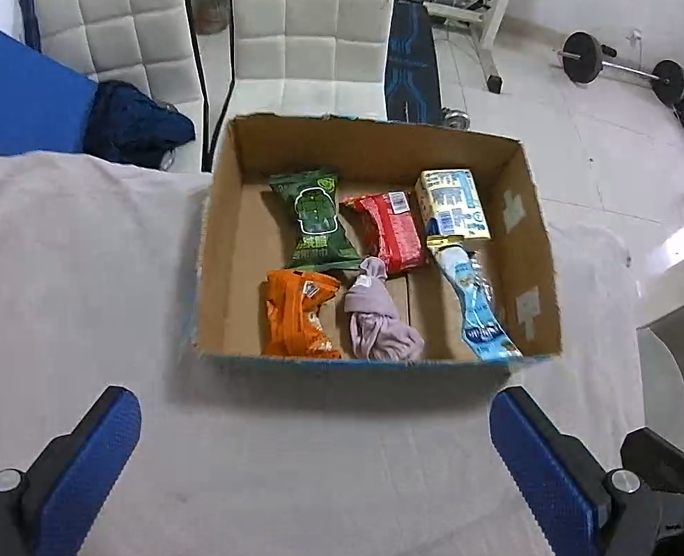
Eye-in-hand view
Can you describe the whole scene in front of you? An open cardboard box sits on a surface covered with a pale cloth, holding several colourful packets, a small carton and a bundled light purple cloth. Two dark gripper jaws with blue pads show at the lower left and right. Behind the box are white quilted seats, and a barbell lies on the tiled floor.
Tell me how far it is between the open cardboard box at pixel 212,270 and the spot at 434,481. approximately 306mm
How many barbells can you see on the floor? There is one barbell on the floor.
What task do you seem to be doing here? I seem to be packing items into a box or picking them out of it.
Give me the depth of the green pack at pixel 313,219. approximately 445mm
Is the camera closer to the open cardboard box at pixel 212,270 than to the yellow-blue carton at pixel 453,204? yes
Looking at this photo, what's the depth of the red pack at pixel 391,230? approximately 469mm
